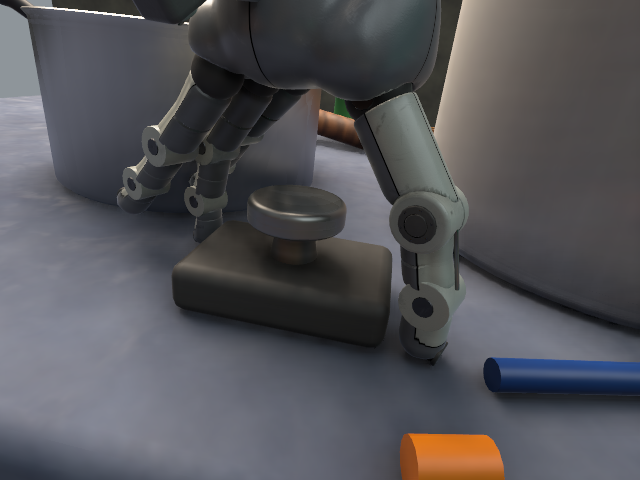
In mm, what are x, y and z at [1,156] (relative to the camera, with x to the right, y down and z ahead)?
(-361, -95, 448)

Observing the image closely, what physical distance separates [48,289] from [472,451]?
234 millimetres

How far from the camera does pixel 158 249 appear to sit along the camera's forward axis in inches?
11.28

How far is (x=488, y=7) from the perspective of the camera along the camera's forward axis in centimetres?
27.8

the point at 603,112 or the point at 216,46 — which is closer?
the point at 216,46

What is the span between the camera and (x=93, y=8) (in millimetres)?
3742

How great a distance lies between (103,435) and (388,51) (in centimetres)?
18.0

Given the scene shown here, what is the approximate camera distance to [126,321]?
210mm

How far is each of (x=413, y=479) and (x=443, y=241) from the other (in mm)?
91

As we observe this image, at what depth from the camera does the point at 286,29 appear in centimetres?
14.8

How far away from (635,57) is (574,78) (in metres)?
0.03

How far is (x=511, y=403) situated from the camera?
0.18m

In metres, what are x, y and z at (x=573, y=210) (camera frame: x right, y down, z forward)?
(0.157, -0.018, 0.245)

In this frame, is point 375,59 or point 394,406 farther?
point 394,406

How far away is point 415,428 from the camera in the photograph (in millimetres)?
167

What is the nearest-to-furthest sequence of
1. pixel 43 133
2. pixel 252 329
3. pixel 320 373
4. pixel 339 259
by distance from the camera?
1. pixel 320 373
2. pixel 252 329
3. pixel 339 259
4. pixel 43 133

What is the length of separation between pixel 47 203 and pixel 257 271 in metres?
0.24

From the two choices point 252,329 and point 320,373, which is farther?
point 252,329

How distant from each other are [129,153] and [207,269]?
0.561 feet

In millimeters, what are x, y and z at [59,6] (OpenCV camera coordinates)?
(-2504, -2244, 3794)

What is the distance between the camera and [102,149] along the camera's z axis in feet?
1.07

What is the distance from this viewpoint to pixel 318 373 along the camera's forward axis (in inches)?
7.48

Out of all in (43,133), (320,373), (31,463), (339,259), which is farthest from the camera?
(43,133)
